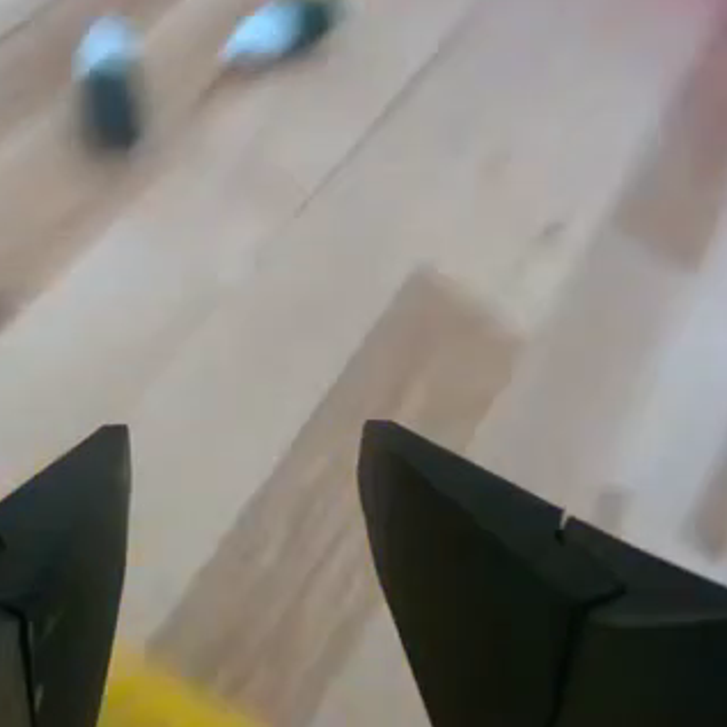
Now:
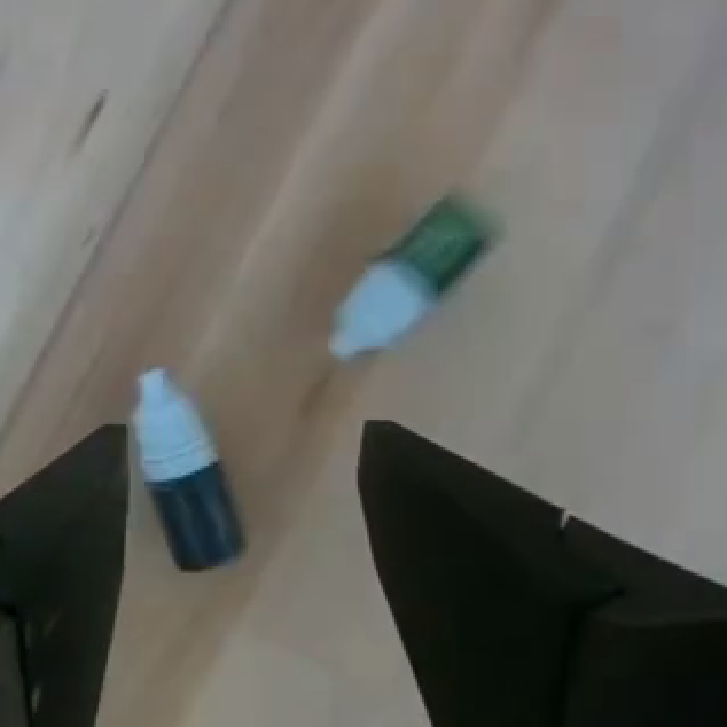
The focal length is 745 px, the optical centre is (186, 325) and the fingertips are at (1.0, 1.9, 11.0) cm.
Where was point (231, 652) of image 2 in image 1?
[117, 235]
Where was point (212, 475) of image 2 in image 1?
[133, 72]
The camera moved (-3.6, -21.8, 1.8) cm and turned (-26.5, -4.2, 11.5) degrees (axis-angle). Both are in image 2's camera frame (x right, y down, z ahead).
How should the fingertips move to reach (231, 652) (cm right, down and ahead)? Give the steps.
Match in image 1: (117, 235)
Lens distortion: small
With the camera's turn undone = (117, 235) rotated by (26.5, 4.2, -11.5) degrees = (106, -147)
Shift in y = -147 - 652 = -799 px
Pixels from centre = -147 - 325 = -472 px
Depth = (focal length * move down - pixels from centre * move ahead) / shift = (745 * (-21.8) - (-472) * 1.8) / (-799) = (-16241 - (-849.6)) / (-799) = -15391.4 / (-799) = 19.3 cm
Right of the camera = (x - centre x) * depth / focal length = (231 - 186) * 19.3 / 745 = 1.2 cm
Down from the camera = (y - centre y) * depth / focal length = (652 - 325) * 19.3 / 745 = 8.5 cm
From the fingertips = (right, down, depth) - fingertips = (1.2, 8.5, 19.3) - (1.0, 1.9, 11.0) = (0.2, 6.6, 8.3) cm
Between the fingers? no
